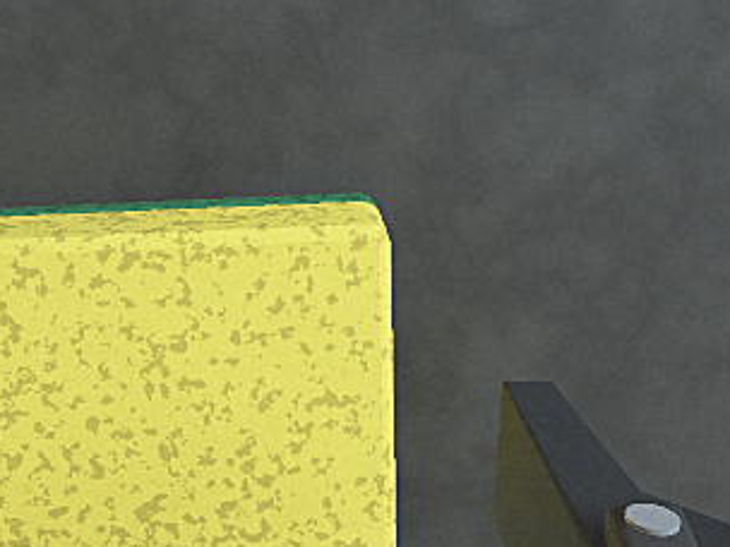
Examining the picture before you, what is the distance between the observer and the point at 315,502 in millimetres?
177

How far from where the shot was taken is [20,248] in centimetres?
16.1

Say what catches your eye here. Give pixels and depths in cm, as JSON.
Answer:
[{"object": "sponge", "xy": [61, 421], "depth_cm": 17.0}]

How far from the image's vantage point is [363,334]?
0.554 feet

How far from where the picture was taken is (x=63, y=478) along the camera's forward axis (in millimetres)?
173

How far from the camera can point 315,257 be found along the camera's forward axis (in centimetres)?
16.5

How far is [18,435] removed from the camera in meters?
0.17

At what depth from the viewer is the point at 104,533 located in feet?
0.58
